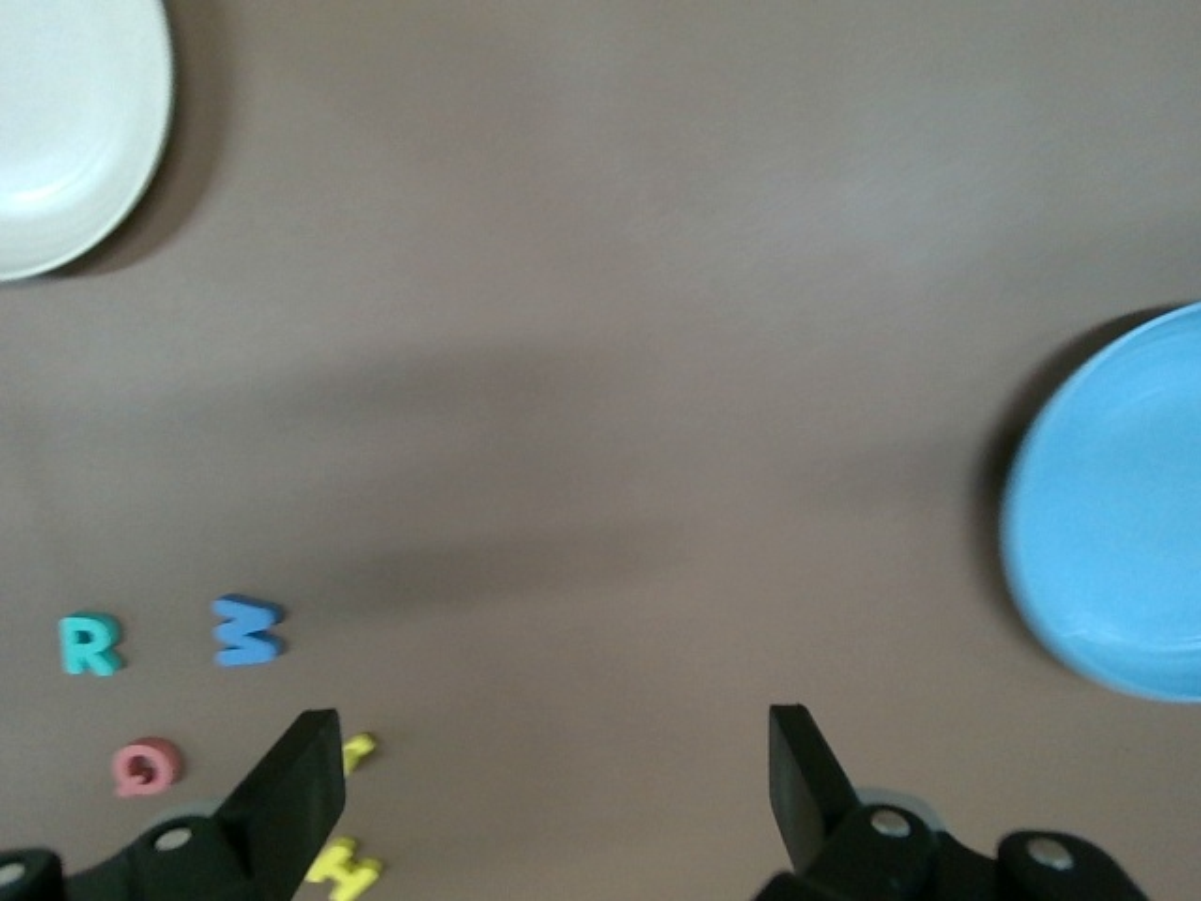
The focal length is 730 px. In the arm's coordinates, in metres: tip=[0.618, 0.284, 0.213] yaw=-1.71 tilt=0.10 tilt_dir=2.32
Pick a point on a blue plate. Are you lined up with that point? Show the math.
Blue plate: at (1102, 492)
Going straight down, the gripper lands at: (606, 490)
Gap right in the picture ≈ 0.246 m
Gap up in the picture ≈ -0.001 m
Picture right, in the arm's axes = (cos(yaw), sin(yaw)) = (cos(-1.71), sin(-1.71)) = (-0.139, -0.990)
Picture up, in the arm's axes = (-sin(yaw), cos(yaw)) = (0.990, -0.139)
Move = gap right × picture right + gap up × picture up = 0.246 × (-0.139, -0.990) + (-0.001) × (0.990, -0.139) = (-0.035, -0.243) m
Goal = tip + move = (0.618, 0.284) + (-0.035, -0.243) = (0.583, 0.041) m
Length of the move = √((-0.035)² + (-0.243)²) = 0.246 m
Lined up (within 0.02 m)? 0.246 ≥ 0.02, so no
